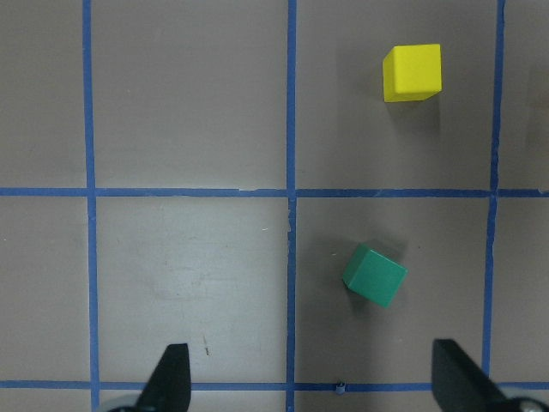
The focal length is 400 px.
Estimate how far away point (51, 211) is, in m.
0.474
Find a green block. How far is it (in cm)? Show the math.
Location: (372, 275)
Edge pixels: (349, 262), (397, 289)
Size in the image = sqrt((397 - 349)**2 + (289 - 262)**2) = 55 px
Physical size ~ 6.1 cm
Depth = focal length * physical size / size in the image = 400 * 6.1 / 55 = 44.4 cm
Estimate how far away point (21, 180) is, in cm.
47.1
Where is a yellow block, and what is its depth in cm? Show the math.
Location: (413, 68)
Edge pixels: (383, 74), (441, 71)
Size in the image = sqrt((441 - 383)**2 + (74 - 71)**2) = 58 px
Physical size ~ 6.0 cm
Depth = focal length * physical size / size in the image = 400 * 6.0 / 58 = 41.4 cm
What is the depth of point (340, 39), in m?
0.463
